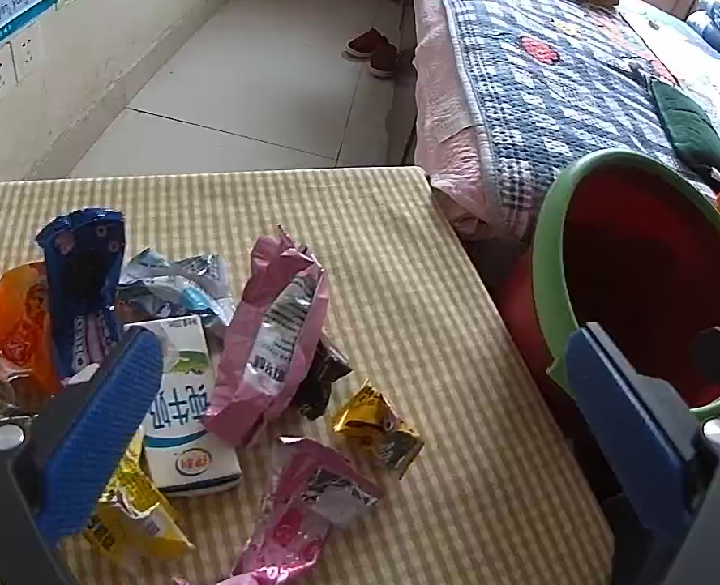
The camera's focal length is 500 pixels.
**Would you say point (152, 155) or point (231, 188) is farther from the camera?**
point (152, 155)

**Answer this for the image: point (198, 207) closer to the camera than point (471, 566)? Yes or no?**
No

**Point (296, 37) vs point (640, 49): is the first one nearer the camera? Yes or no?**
No

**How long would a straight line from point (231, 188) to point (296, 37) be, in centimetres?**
138.9

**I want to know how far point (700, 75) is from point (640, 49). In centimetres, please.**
23.6

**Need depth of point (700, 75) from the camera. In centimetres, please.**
105.4

